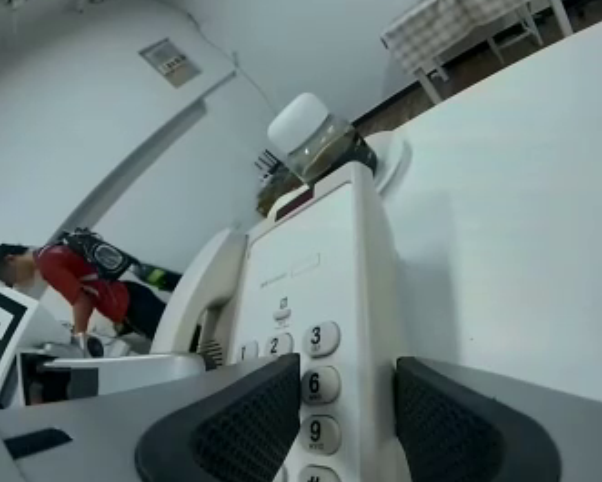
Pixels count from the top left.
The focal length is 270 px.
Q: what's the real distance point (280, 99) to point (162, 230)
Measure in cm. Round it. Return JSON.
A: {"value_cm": 204}
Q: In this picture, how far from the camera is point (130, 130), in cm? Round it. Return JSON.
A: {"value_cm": 211}
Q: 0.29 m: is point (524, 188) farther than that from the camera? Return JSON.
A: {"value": false}
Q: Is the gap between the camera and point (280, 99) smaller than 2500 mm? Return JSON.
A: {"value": false}
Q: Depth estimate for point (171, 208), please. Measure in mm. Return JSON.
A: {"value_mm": 2302}
